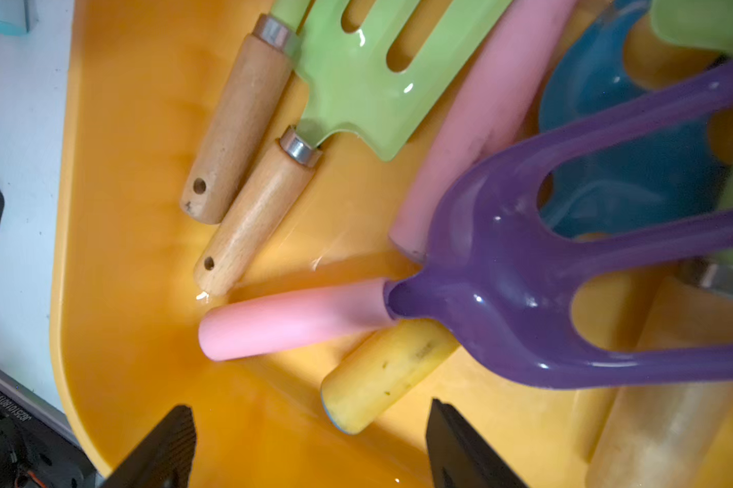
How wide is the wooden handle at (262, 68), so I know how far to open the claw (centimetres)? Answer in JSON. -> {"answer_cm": 2.3}
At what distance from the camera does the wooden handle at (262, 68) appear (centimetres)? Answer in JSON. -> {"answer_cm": 14.4}
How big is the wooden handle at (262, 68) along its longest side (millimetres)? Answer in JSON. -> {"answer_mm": 80}
